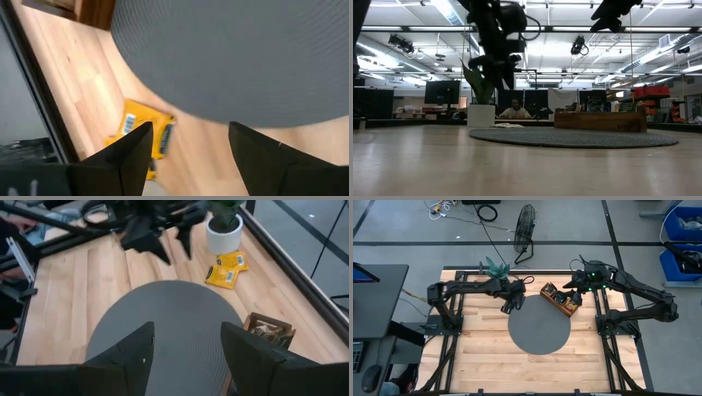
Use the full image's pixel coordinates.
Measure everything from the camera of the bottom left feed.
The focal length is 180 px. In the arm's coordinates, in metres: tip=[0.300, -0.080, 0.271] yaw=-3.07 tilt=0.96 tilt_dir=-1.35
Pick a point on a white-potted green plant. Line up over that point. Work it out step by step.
White-potted green plant: pixel (225, 228)
Spot straight below the gripper: (208, 387)
Error right in the picture ≈ 0.085 m
Error up in the picture ≈ 0.363 m
Picture right, in the arm's axes = (cos(yaw), sin(yaw)) = (cos(-3.07), sin(-3.07)) = (-0.997, -0.072)
Picture up, in the arm's axes = (-sin(yaw), cos(yaw)) = (0.072, -0.997)
Move = error right × picture right + error up × picture up = 0.085 × (-0.997, -0.072) + 0.363 × (0.072, -0.997) = (-0.059, -0.368) m
Goal = tip + move = (0.300, -0.080) + (-0.059, -0.368) = (0.241, -0.448) m
Length of the move = √((-0.059)² + (-0.368)²) = 0.373 m
Lined up to begin with (within 0.02 m)? 0.373 ≥ 0.02, so no
